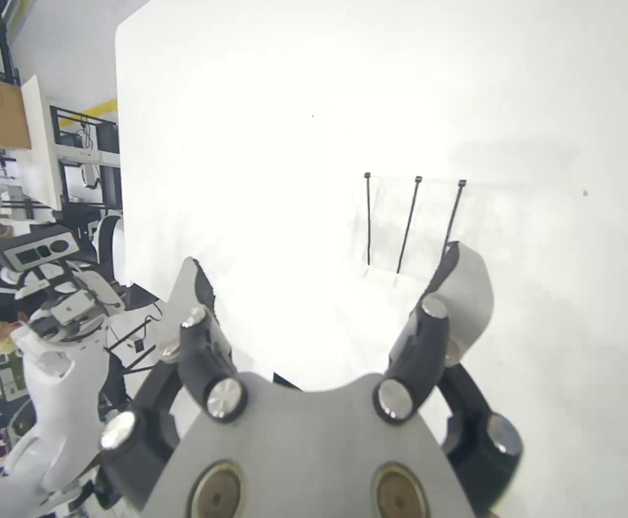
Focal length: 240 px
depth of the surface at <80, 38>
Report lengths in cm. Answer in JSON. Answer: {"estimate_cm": 188.9}
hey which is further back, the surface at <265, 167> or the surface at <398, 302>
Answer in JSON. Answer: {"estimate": "surface at <265, 167>"}
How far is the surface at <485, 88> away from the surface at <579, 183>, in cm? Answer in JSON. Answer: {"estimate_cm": 9.8}
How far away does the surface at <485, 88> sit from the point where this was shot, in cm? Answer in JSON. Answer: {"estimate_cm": 17.6}
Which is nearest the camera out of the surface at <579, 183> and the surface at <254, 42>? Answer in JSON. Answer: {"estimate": "surface at <579, 183>"}
